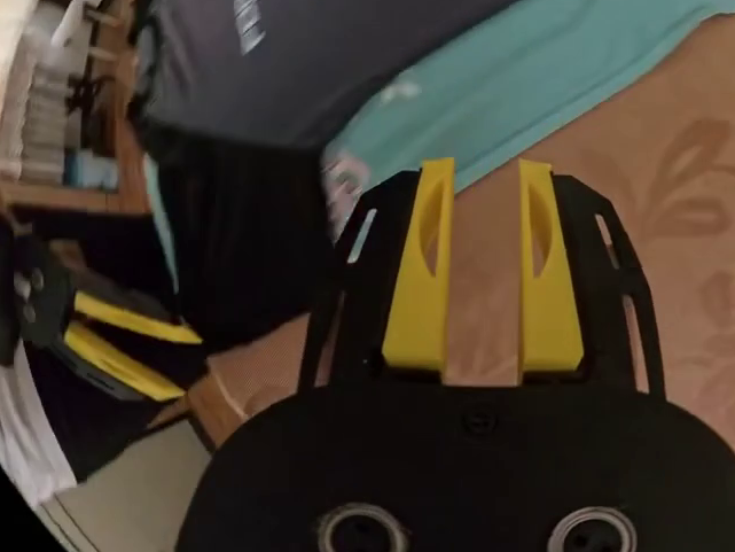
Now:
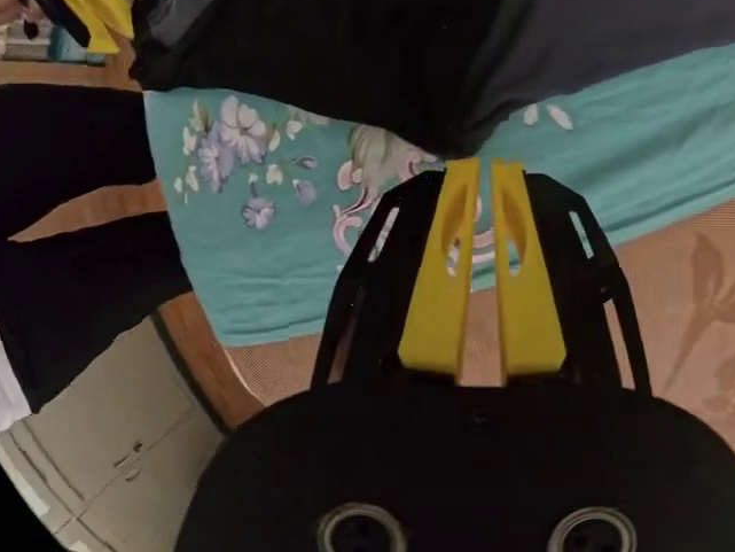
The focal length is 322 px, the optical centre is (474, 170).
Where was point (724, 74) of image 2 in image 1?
[545, 9]
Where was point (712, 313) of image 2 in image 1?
[641, 230]
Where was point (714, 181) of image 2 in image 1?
[571, 95]
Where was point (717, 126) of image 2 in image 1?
[551, 49]
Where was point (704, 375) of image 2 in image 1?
[683, 311]
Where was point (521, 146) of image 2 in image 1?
[385, 120]
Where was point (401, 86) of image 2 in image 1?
[299, 105]
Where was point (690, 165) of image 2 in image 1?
[537, 88]
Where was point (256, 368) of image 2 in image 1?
[230, 384]
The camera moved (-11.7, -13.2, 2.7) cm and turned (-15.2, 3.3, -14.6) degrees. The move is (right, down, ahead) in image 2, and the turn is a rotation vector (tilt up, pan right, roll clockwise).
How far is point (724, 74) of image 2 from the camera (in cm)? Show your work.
In image 1: (545, 9)
Lens distortion: too large to triangulate
Estimated depth ≈ 23.0 cm
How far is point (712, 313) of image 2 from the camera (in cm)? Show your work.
In image 1: (641, 230)
Lens distortion: too large to triangulate
Estimated depth ≈ 26.1 cm
